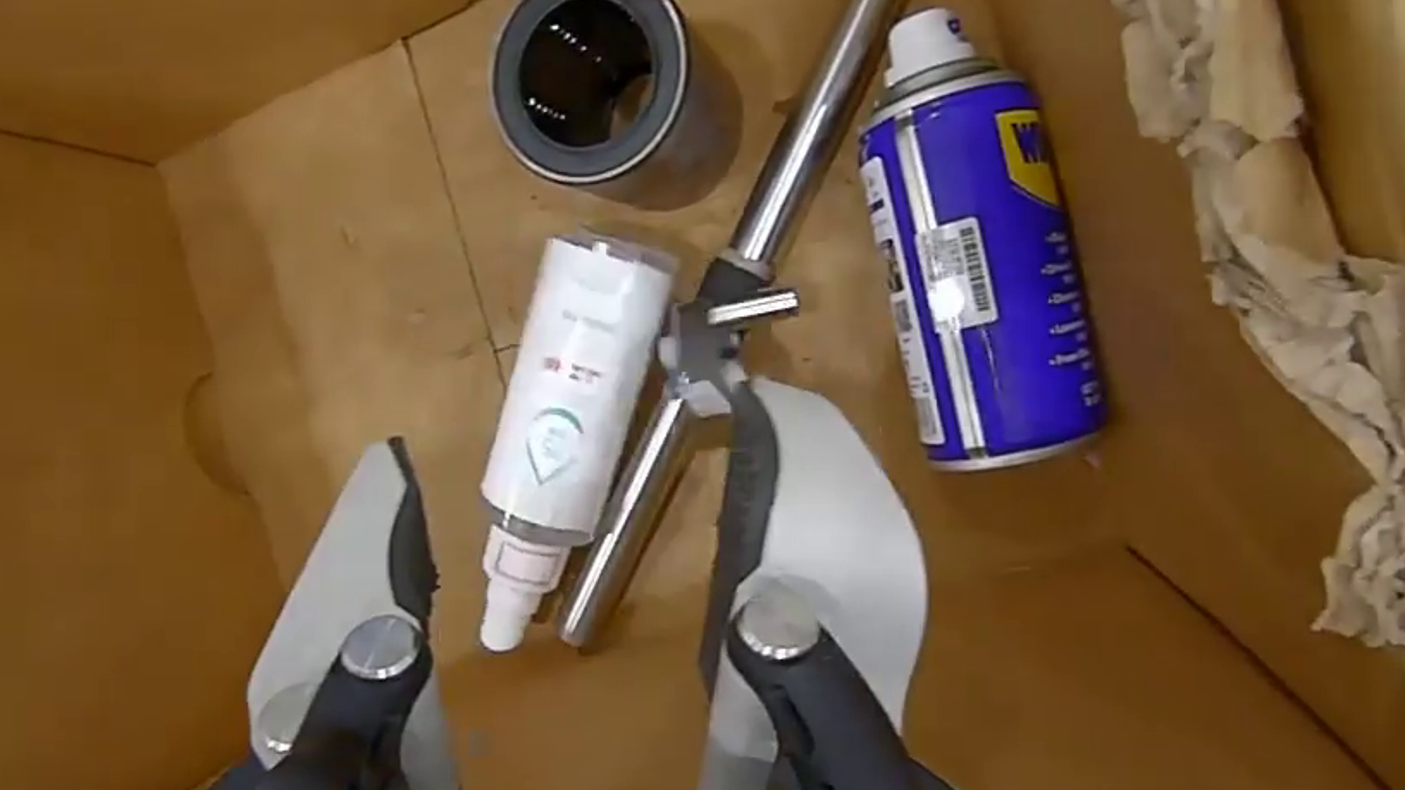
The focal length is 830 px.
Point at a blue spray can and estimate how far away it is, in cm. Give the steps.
Pixel: (987, 271)
Edges: (920, 10), (1025, 463)
Apparent span = √((1025 - 920)² + (463 - 10)²) = 465 px
Real span ≈ 12.0 cm
Distance from the camera = focal length × real span / apparent span = 830 × 12.0 / 465 = 21.4 cm
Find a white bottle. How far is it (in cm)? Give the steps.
Pixel: (569, 391)
Edges: (496, 429), (619, 464)
Apparent span = √((619 - 496)² + (464 - 429)²) = 128 px
Real span ≈ 3.8 cm
Distance from the camera = focal length × real span / apparent span = 830 × 3.8 / 128 = 24.6 cm
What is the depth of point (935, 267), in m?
0.205
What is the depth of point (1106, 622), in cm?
19.7
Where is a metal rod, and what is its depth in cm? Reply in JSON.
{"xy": [792, 131], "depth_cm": 23.8}
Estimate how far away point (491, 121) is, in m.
0.274
